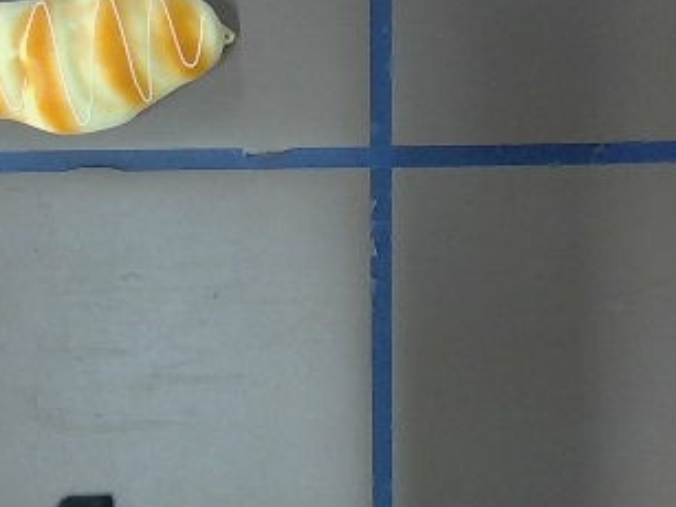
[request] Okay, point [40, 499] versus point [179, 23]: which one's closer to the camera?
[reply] Point [179, 23] is closer.
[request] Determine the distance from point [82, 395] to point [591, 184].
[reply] 262 millimetres or so.
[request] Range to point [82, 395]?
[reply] Roughly 499 millimetres.
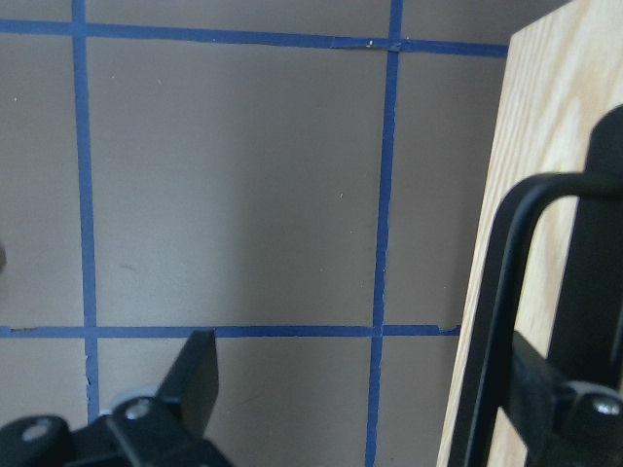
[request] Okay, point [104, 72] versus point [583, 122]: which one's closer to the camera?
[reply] Point [583, 122] is closer.
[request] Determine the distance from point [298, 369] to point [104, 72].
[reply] 285 millimetres or so.
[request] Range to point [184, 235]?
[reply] Roughly 370 millimetres.
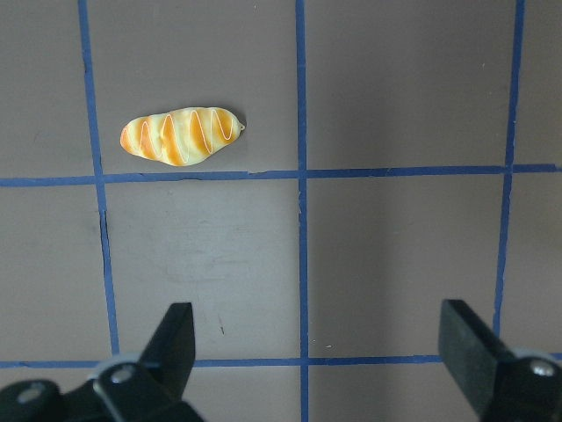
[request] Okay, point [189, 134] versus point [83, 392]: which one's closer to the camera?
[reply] Point [83, 392] is closer.
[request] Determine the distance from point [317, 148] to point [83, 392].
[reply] 402 millimetres or so.
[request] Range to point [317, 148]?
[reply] Roughly 475 millimetres.
